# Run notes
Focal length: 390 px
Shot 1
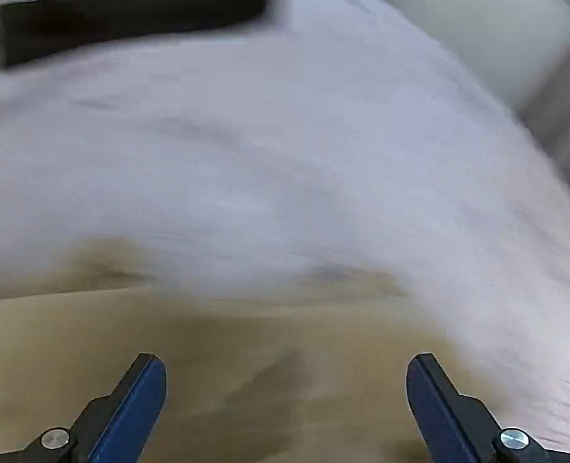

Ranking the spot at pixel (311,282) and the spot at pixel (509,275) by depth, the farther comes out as the spot at pixel (509,275).
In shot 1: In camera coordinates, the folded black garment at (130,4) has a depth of 50.4cm.
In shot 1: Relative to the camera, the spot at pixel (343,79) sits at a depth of 60.0cm.
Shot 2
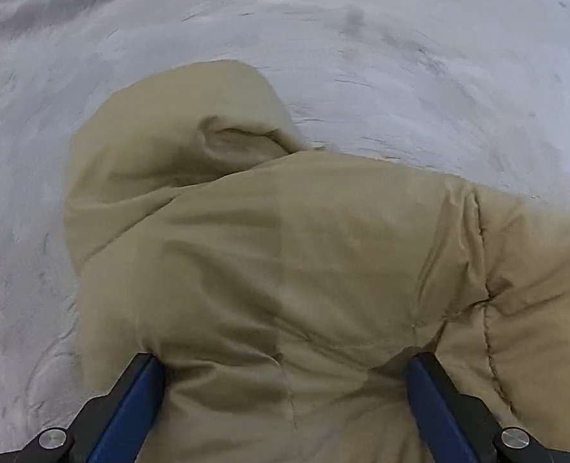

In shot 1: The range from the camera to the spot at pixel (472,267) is 43.9cm.
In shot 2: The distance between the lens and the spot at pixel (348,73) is 27.6cm.
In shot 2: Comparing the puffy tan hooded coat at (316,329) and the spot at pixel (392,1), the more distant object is the spot at pixel (392,1).
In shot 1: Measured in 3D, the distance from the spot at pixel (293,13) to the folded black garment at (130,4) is 33.9cm.
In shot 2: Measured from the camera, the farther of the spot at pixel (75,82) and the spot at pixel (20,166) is the spot at pixel (75,82).
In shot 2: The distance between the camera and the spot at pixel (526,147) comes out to 26.8cm.
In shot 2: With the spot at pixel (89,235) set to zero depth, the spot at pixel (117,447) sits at -6.7cm.
